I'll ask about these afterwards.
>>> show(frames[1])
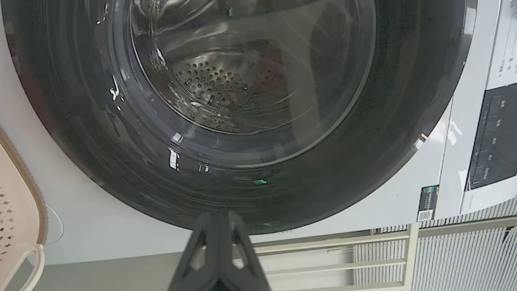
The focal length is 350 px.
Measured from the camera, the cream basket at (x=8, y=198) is 477mm away.
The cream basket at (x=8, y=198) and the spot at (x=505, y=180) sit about 719mm from each other.
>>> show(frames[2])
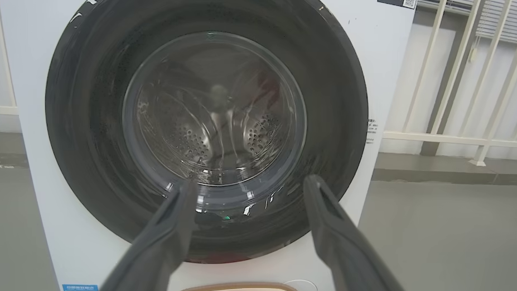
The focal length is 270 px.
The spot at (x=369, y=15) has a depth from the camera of 424mm.
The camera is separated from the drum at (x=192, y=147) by 506mm.
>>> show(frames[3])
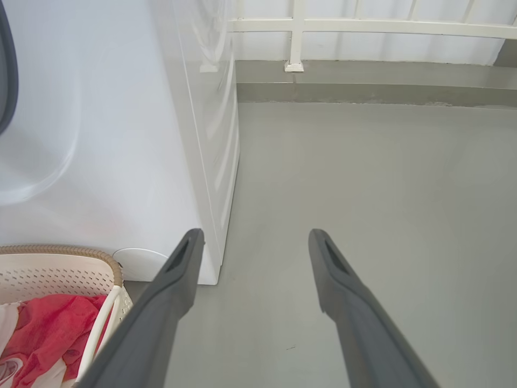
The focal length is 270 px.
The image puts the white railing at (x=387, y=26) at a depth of 1001mm.
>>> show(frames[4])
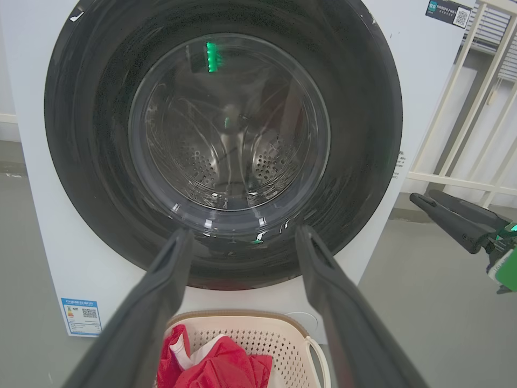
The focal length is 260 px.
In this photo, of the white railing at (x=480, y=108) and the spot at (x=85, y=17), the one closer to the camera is the spot at (x=85, y=17).
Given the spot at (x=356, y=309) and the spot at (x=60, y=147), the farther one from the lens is the spot at (x=60, y=147).
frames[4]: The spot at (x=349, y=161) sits 405mm from the camera.
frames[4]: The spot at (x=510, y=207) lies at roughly 1659mm from the camera.
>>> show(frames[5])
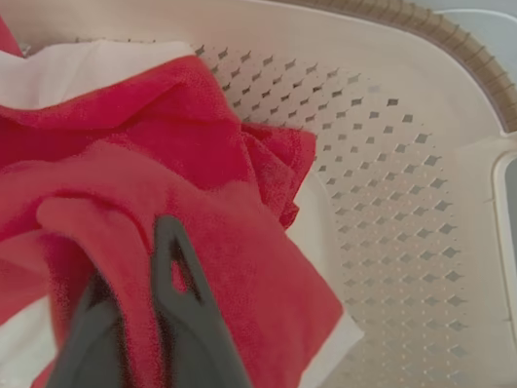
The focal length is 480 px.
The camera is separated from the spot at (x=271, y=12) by 243mm.
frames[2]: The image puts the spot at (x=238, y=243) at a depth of 496mm.
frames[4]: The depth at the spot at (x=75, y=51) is 307mm.
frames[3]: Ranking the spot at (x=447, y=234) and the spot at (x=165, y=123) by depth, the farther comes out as the spot at (x=447, y=234).
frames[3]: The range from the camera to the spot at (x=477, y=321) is 449mm.
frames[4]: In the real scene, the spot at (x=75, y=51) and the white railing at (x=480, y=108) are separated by 1872mm, point to point.
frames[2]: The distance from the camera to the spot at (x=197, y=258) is 490mm.
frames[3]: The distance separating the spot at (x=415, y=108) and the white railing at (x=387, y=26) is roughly 308mm.
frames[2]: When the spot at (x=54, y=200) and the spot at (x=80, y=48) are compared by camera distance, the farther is the spot at (x=54, y=200).
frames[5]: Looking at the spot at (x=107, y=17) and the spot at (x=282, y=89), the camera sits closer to the spot at (x=107, y=17).
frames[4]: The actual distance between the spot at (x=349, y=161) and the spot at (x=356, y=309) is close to 368mm.
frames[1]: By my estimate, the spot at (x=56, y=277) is 679mm from the camera.
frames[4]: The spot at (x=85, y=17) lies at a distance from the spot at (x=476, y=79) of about 1853mm.
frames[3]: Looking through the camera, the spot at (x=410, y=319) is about 452mm away.
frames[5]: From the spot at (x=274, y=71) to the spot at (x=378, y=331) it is 148mm.
